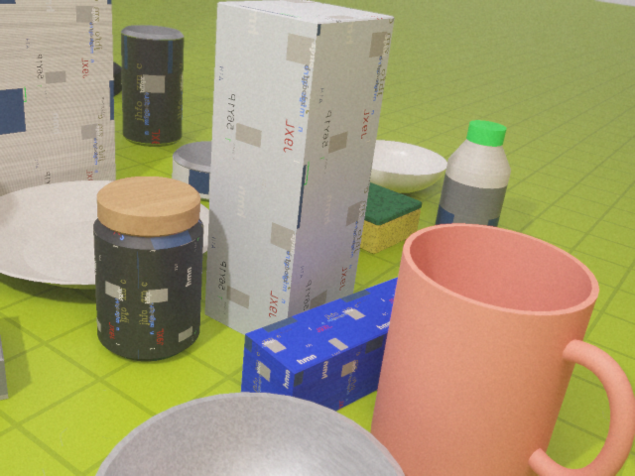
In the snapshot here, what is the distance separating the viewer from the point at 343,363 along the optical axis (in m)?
0.354

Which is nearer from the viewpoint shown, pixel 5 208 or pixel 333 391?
pixel 333 391

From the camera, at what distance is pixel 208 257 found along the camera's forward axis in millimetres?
423

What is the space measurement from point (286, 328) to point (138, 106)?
0.440 meters

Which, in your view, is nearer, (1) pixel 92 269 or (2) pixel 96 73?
(1) pixel 92 269

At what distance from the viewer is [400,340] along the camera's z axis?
1.016 ft

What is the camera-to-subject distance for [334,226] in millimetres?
409

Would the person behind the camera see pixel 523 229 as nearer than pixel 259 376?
No

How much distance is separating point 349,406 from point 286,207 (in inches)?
4.62

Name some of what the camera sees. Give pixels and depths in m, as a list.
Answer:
- jar [148, 267]: 0.358 m
- mug [489, 358]: 0.279 m
- can [152, 84]: 0.707 m
- bottle [475, 178]: 0.532 m

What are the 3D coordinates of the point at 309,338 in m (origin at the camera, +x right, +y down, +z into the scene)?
(-0.005, 0.054, 0.357)

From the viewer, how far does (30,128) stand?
20.86 inches

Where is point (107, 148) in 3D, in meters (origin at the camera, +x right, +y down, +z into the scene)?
(-0.186, -0.079, 0.587)

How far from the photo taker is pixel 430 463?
311 mm

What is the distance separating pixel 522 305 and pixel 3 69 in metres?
0.408

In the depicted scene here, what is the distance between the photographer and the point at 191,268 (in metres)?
0.376

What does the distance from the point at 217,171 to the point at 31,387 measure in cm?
15.8

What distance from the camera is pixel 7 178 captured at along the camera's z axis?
1.744ft
